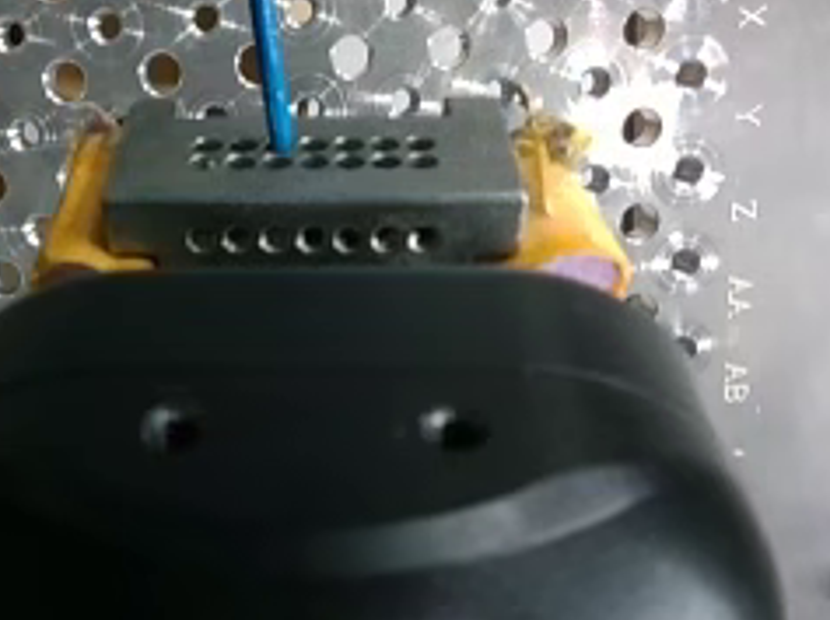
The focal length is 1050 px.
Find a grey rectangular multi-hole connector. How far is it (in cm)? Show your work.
Location: (397, 187)
Opposite edges: (109, 185), (519, 181)
Apparent span = sqrt((519 - 109)^2 + (185 - 181)^2) = 410 px
Actual span ≈ 4.7 cm
Distance = focal length * actual span / apparent span = 1050 * 4.7 / 410 = 12.0 cm
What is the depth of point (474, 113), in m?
0.13
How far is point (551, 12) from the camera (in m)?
0.22
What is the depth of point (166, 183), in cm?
12.1
